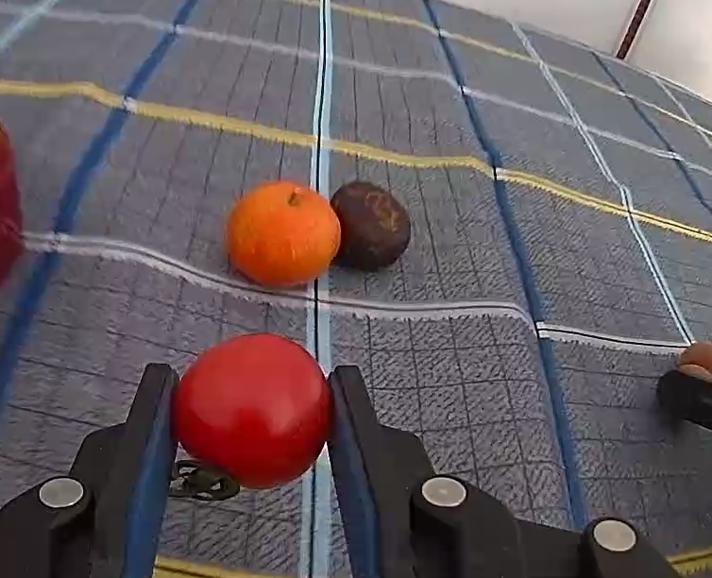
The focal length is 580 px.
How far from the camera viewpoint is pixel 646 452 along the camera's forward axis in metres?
0.22

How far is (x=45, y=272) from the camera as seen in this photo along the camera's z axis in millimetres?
190

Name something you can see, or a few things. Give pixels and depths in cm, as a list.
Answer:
- desk (447,84): 39.4 cm
- dark brown fruit (371,226): 22.9 cm
- bumpy orange (282,231): 20.1 cm
- gray checked cloth (162,121): 27.2 cm

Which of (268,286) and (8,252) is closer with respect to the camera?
(8,252)

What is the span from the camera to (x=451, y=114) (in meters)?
0.36

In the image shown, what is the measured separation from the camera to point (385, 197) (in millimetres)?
242

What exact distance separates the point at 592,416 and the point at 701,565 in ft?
0.27

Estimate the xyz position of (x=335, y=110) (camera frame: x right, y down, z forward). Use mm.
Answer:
(-10, -103, 326)

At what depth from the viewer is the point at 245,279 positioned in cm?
21.8

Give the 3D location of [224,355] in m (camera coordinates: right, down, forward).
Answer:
(-0.025, 0.013, 0.110)

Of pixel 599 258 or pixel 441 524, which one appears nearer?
pixel 441 524

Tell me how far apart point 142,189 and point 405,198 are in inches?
4.95

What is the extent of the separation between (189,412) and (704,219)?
416mm

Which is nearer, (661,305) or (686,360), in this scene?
(686,360)

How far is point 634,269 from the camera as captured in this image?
305mm

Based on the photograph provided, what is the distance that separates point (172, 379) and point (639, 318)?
0.816ft

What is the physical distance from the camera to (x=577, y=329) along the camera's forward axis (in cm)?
25.6

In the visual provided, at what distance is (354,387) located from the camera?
10.8 cm
